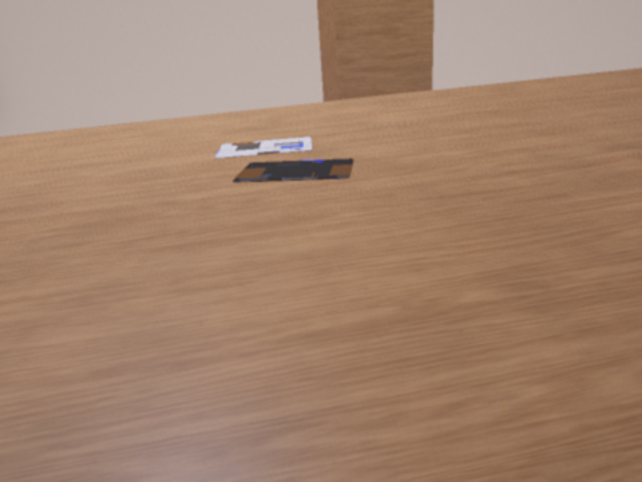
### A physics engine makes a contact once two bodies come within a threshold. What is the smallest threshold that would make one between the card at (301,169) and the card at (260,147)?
27 millimetres.

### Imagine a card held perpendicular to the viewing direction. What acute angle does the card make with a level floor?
66 deg.

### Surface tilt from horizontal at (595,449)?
0 deg.

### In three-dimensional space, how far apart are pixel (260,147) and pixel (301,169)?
94 millimetres.

